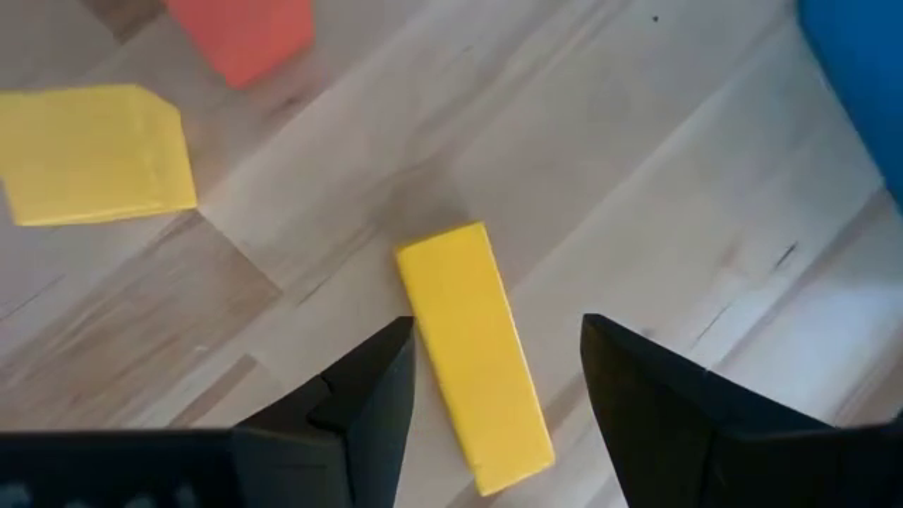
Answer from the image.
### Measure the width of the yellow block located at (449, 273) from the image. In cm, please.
Looks like 3.0 cm.

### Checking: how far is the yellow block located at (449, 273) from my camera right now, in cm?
Its depth is about 14.4 cm.

